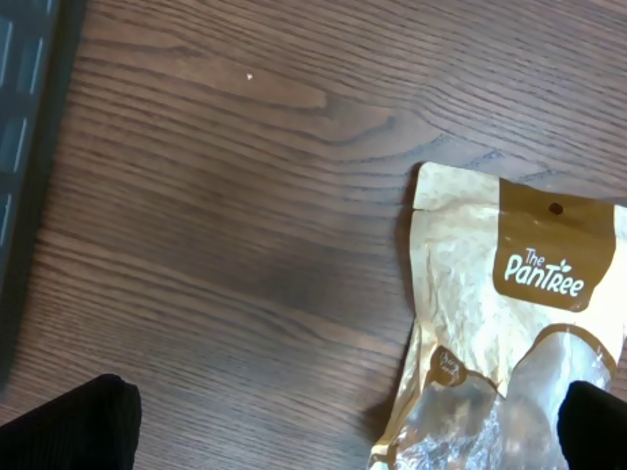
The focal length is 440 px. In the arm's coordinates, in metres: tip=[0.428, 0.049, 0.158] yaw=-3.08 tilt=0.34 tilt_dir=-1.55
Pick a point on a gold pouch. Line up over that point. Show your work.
Gold pouch: pixel (520, 338)
Spot straight below the gripper: (339, 271)
Gap right in the image ~ 0.092 m
Gap up in the image ~ -0.029 m
Image right, in the arm's axes = (cos(yaw), sin(yaw)) = (cos(-3.08), sin(-3.08)) = (-0.998, -0.062)
Image up, in the arm's axes = (-sin(yaw), cos(yaw)) = (0.062, -0.998)
Move = gap right * image right + gap up * image up = 0.092 * (-0.998, -0.062) + (-0.029) * (0.062, -0.998) = (-0.094, 0.023) m
Goal = tip + move = (0.428, 0.049) + (-0.094, 0.023) = (0.334, 0.072) m
Distance to move = sqrt((-0.094)**2 + 0.023**2) = 0.097 m
Lined up before the move (within 0.02 m)? 0.097 >= 0.02, so no
